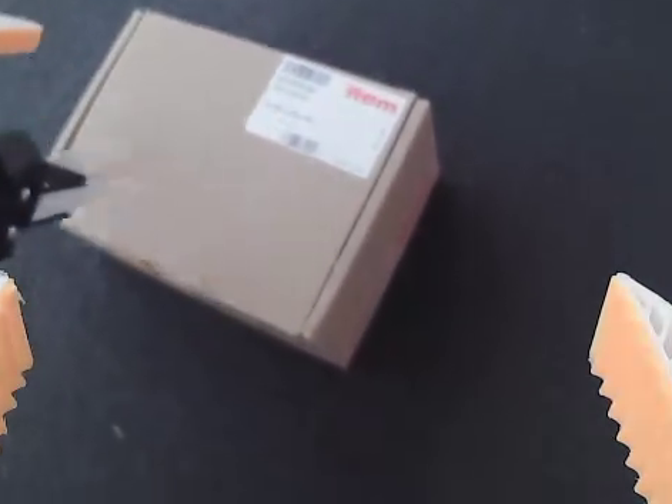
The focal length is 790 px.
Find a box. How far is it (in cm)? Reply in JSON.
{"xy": [254, 183], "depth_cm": 37.3}
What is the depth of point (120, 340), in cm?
45.2
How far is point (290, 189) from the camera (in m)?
0.367
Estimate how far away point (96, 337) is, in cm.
45.6
